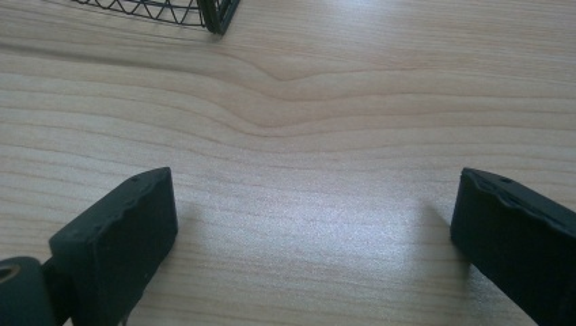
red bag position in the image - not visible
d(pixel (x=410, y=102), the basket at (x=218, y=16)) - 9.3 centimetres
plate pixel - not visible
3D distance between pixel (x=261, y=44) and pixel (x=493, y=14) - 11.7 centimetres
